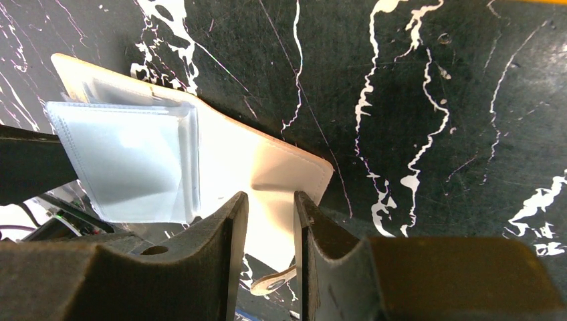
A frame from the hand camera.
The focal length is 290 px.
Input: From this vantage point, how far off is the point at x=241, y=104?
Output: 13.5 cm
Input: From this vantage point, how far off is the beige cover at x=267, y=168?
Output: 14.7 cm
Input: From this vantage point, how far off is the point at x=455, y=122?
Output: 9.5 cm
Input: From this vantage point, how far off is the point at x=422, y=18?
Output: 8.2 cm
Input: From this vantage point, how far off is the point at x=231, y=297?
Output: 11.4 cm
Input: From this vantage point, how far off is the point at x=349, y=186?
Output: 13.4 cm
